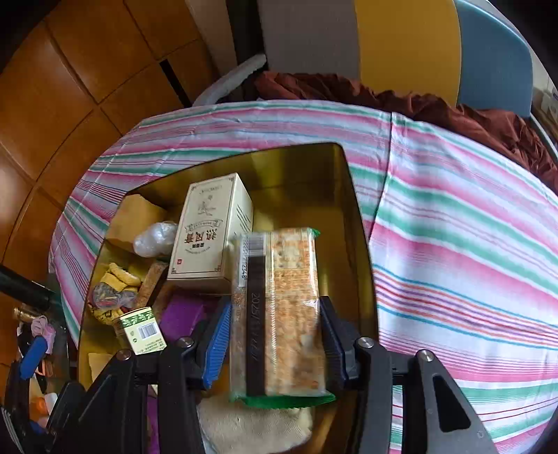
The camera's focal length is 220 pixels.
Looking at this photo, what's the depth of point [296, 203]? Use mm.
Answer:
212mm.
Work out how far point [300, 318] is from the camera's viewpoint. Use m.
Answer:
0.106m.
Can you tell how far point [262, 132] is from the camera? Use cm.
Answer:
29.1cm.
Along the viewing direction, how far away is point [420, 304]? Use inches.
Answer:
5.6in.
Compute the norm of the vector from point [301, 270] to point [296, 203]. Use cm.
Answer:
11.1cm.
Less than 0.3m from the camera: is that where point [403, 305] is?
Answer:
Yes.
